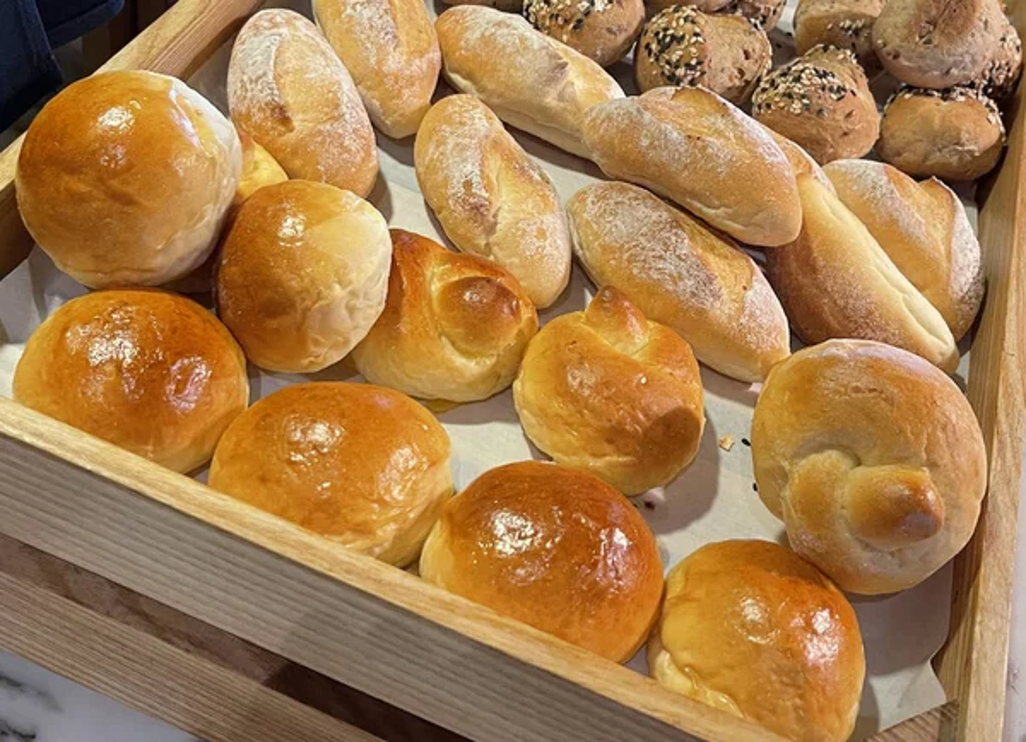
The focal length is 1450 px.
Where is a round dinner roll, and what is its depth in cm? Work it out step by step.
Location: (869, 462)
Endpoints: (804, 349), (932, 573)
Apparent size = sqrt((932 - 804)**2 + (573 - 349)**2) = 258 px
Real size ~ 9.7 cm
Depth = focal length * real size / apparent size = 1450 * 9.7 / 258 = 54.5 cm
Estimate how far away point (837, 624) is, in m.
0.525
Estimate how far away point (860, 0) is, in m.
0.772
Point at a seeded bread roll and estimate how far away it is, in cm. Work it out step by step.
Location: (941, 134)
Endpoints: (881, 130), (1004, 137)
Apparent size = sqrt((1004 - 881)**2 + (137 - 130)**2) = 123 px
Real size ~ 6.2 cm
Depth = focal length * real size / apparent size = 1450 * 6.2 / 123 = 73.1 cm
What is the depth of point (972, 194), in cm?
74.8
